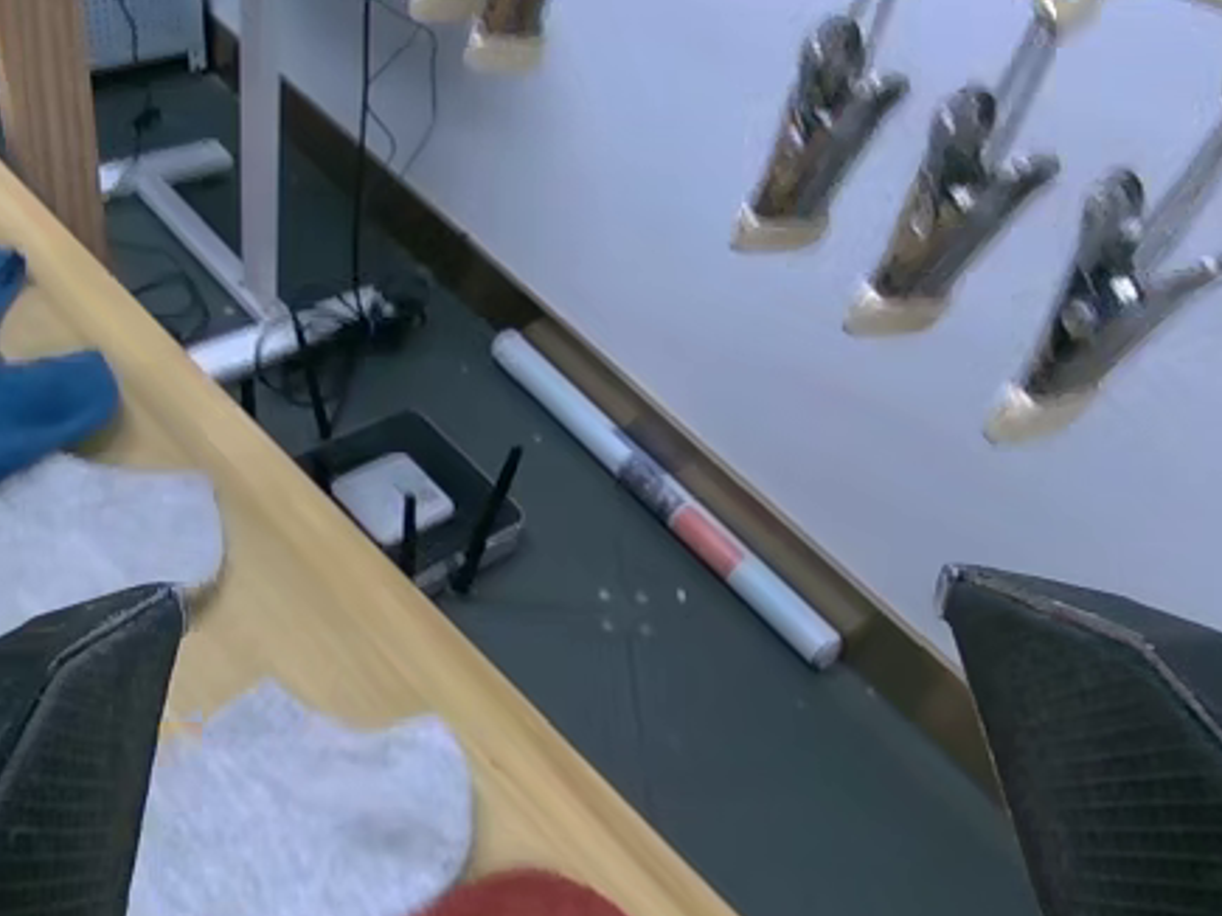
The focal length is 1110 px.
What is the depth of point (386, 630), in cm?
45.3
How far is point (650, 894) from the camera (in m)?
0.378
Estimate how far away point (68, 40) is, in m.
0.591
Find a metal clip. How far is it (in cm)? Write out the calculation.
Pixel: (962, 200)
Opposite edges: (926, 156), (1006, 222)
Size in pixels = √((1006 - 926)² + (222 - 156)²) = 104 px
Physical size ≈ 2.4 cm
Depth = focal length · physical size / size in pixels = 1110 · 2.4 / 104 = 25.6 cm
